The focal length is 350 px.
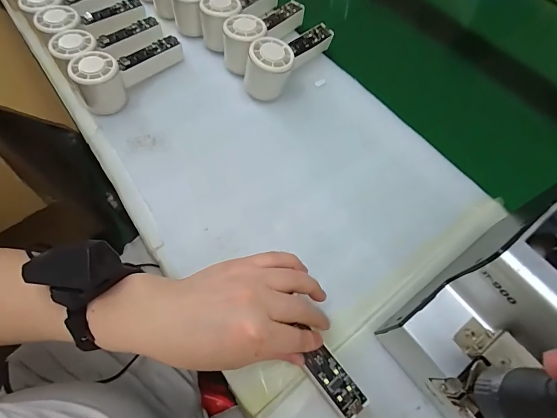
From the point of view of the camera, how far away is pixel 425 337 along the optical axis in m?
0.264

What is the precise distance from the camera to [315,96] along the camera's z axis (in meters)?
0.474

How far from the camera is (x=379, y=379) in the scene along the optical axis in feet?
1.042

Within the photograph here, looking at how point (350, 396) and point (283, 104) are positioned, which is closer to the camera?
point (350, 396)

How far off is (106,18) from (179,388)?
547 millimetres

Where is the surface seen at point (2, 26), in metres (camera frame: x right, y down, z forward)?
(-0.469, -0.309, 0.578)

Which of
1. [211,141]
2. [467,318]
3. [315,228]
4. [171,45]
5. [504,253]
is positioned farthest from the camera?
[171,45]

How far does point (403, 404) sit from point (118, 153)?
16.41 inches

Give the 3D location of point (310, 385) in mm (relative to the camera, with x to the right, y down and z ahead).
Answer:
(28, 158, 313)

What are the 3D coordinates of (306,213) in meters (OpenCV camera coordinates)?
(0.032, 0.005, 0.400)

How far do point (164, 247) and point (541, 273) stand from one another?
328mm

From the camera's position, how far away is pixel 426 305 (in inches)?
10.68

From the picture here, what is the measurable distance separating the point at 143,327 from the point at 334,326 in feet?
0.587

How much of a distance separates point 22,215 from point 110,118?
0.190m

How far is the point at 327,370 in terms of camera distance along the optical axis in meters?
0.291

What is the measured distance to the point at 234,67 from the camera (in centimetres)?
48.8

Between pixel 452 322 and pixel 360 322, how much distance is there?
0.304 ft

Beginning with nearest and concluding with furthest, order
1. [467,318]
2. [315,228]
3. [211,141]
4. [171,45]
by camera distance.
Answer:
[467,318], [315,228], [211,141], [171,45]

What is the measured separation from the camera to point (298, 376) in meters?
0.318

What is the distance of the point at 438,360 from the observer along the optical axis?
258 millimetres

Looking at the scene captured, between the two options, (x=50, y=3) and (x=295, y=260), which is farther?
(x=50, y=3)

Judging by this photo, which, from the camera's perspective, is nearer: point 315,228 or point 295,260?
point 295,260

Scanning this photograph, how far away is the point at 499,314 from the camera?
0.259 m
